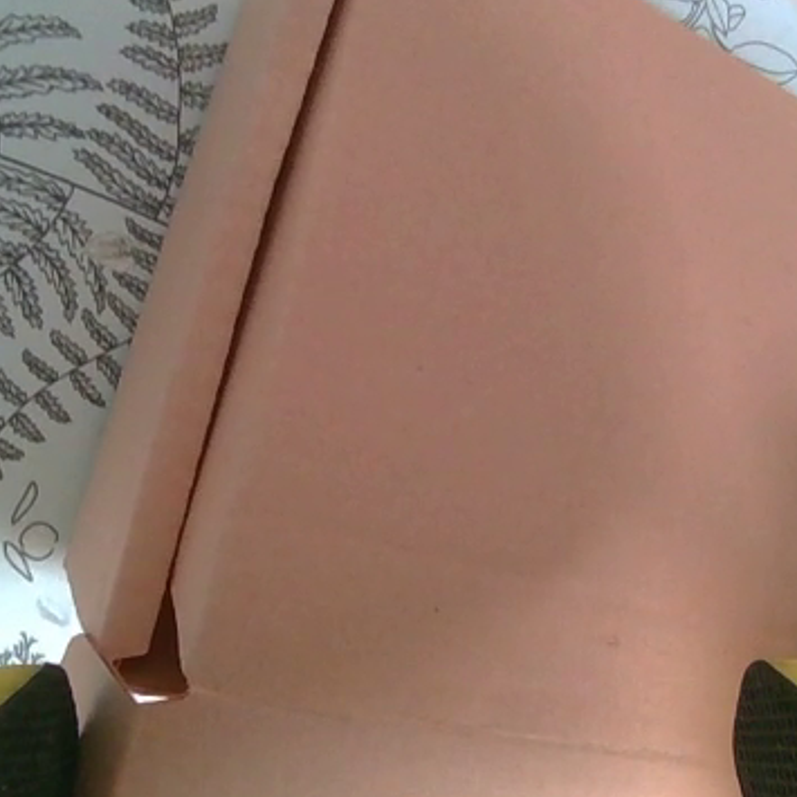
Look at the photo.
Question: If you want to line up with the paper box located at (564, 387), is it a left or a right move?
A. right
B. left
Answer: A

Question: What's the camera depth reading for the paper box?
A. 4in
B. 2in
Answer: A

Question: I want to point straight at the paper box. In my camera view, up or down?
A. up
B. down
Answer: A

